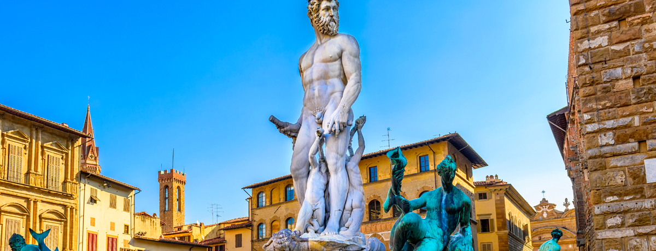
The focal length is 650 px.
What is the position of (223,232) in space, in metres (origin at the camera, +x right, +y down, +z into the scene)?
(-9.11, 9.30, 56.56)

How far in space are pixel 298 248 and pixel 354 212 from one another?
0.83 meters

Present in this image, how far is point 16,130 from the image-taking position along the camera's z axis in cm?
3356

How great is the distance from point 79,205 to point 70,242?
89.0 inches

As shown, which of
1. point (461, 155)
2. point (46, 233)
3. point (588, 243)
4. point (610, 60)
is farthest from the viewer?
point (461, 155)

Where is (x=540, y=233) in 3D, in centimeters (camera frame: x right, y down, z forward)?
(2435, 1241, 7431)

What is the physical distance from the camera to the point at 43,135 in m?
35.5

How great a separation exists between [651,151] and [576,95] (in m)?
18.5

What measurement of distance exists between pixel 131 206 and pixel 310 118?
37872 mm

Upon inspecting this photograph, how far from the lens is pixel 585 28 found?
10.1m

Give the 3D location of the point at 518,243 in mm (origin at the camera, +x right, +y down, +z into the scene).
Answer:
(17635, 10955, 60156)

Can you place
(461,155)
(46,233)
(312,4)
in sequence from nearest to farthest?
1. (46,233)
2. (312,4)
3. (461,155)

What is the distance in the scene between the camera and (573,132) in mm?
37906

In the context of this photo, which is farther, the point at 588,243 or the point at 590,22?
the point at 588,243

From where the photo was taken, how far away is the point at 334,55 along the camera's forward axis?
24.8 feet

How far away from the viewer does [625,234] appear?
30.1 feet

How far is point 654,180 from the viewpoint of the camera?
907 cm

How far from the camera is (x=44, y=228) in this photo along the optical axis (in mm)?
33469

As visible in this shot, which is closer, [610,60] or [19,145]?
[610,60]

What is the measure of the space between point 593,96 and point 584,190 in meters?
24.1

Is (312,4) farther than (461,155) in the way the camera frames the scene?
No

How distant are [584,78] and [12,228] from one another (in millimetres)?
29895

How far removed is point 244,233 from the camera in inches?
2110
